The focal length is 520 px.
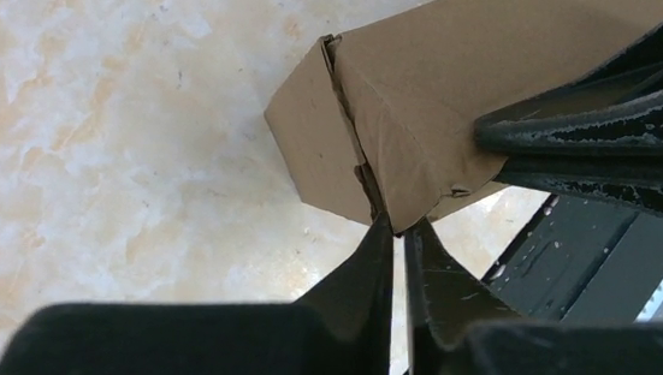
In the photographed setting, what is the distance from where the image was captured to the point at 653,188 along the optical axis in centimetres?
8.8

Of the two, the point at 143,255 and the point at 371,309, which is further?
the point at 143,255

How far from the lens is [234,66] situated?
316 mm

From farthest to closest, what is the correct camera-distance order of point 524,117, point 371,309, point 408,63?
point 408,63 > point 524,117 > point 371,309

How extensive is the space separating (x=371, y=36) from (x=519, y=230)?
0.262 m

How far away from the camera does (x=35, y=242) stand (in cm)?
30.0

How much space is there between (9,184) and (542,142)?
285 mm

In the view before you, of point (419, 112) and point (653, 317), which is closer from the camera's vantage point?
point (419, 112)

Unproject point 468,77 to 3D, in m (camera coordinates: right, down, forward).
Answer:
(0.036, -0.029, 0.131)

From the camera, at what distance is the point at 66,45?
0.979 feet

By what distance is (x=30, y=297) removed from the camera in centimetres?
30.1

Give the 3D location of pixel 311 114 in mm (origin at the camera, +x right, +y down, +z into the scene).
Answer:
(-7, -26, 186)

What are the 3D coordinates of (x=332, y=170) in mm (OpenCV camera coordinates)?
(1, -7, 190)

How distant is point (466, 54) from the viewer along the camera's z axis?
134 mm

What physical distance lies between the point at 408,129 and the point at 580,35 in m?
0.060

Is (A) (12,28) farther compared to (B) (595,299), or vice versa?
(B) (595,299)

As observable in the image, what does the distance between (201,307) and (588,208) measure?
389 mm

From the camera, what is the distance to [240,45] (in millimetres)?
317

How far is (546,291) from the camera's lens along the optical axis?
363mm

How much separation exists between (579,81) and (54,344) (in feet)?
0.401

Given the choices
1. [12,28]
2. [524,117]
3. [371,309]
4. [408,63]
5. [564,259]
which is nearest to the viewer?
[371,309]

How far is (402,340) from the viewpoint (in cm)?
8.7

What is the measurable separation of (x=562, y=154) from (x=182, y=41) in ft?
0.840
